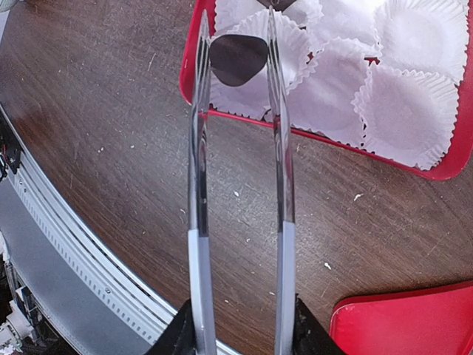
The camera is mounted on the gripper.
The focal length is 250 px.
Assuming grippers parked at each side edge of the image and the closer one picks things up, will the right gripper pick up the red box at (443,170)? yes
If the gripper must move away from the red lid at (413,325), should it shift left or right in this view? left
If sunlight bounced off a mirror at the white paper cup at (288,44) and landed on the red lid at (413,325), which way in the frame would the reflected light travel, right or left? right
